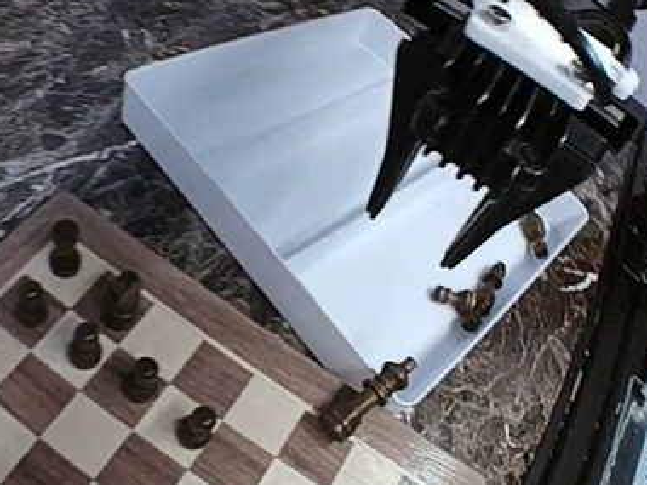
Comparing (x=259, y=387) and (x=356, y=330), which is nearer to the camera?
(x=259, y=387)

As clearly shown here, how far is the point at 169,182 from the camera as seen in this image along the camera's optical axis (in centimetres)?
35.9

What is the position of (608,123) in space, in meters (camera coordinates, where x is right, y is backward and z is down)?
(0.104, -0.192, -0.042)

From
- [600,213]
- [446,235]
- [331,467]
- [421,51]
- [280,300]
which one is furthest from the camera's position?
[600,213]

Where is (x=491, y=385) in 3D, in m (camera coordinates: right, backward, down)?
(0.110, -0.362, 0.090)

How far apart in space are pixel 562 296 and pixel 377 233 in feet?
0.540

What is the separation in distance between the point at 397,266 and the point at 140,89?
8.00 inches

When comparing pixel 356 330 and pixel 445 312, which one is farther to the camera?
pixel 445 312

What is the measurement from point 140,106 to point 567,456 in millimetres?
358

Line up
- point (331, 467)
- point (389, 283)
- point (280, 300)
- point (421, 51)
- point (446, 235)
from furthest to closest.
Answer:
point (446, 235) > point (389, 283) > point (280, 300) > point (331, 467) > point (421, 51)

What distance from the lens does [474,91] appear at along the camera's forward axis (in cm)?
13.4

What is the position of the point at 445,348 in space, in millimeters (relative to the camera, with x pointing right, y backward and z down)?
(78, -363, 66)

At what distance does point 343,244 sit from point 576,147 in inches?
8.00

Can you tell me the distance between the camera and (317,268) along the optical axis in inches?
14.18

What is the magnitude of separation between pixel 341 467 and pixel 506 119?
19.7 centimetres

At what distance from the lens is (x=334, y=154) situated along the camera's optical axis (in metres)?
0.422

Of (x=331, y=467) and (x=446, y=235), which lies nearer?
(x=331, y=467)

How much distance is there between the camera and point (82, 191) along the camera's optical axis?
0.332 m

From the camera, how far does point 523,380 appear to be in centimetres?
37.4

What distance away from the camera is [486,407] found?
13.82 inches

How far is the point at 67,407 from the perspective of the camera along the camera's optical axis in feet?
0.774

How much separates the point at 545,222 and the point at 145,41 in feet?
1.172

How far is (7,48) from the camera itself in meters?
0.377
